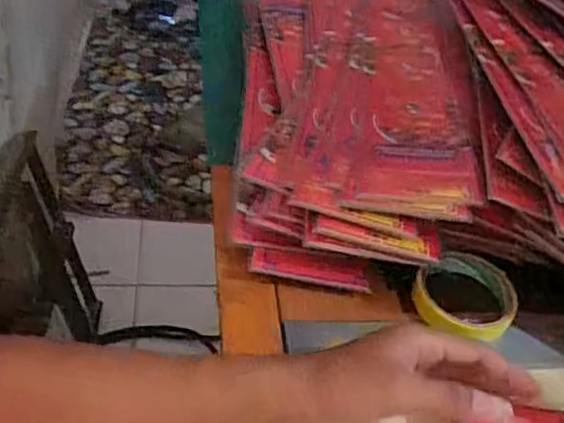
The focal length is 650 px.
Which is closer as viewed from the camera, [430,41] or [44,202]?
[430,41]

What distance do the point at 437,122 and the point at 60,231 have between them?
94.6 centimetres

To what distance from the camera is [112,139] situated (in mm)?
2129

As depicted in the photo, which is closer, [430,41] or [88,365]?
[88,365]

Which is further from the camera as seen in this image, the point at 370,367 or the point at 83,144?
the point at 83,144

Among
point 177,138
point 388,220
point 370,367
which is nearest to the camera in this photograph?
point 370,367

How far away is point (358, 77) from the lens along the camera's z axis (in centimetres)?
80.8

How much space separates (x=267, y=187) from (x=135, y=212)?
4.731 ft

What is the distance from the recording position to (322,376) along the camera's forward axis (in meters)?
0.434

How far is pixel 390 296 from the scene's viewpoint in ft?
1.888

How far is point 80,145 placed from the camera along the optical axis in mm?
2113

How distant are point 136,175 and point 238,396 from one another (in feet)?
5.637

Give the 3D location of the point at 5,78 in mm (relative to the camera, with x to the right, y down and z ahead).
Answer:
(-510, -246, 1191)

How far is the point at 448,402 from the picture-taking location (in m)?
0.411

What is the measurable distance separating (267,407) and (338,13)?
0.621 meters

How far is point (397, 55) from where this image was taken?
837mm

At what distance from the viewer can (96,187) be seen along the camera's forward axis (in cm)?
205.5

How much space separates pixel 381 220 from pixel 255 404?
0.199 m

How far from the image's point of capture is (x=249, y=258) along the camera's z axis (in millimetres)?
589

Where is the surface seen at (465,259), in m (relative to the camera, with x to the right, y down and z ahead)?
(0.171, 0.045, 0.604)

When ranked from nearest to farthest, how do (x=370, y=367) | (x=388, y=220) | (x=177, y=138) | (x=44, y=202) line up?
1. (x=370, y=367)
2. (x=388, y=220)
3. (x=44, y=202)
4. (x=177, y=138)

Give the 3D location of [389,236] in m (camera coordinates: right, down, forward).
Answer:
(0.091, 0.021, 0.551)

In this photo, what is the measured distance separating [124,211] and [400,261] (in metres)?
1.537
